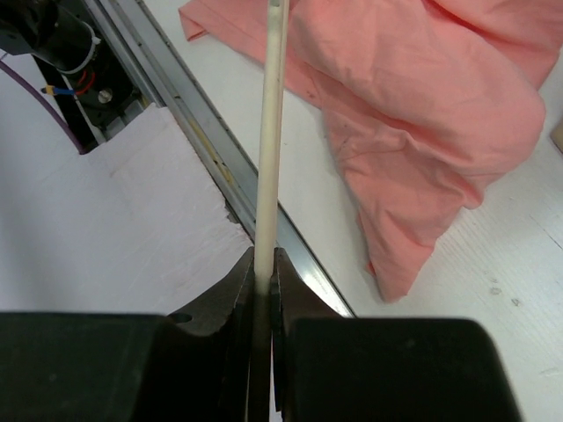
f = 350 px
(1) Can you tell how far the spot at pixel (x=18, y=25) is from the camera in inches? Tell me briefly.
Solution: Looks like 12.5 inches.
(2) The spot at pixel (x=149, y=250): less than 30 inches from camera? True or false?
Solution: True
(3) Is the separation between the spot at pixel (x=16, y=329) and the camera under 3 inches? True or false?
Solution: True
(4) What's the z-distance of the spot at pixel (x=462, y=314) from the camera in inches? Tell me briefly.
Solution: Estimated at 10.5 inches.
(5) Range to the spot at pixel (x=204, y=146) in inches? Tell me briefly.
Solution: Estimated at 14.4 inches.
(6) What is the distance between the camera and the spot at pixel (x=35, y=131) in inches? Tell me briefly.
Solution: Somewhere near 17.3 inches.
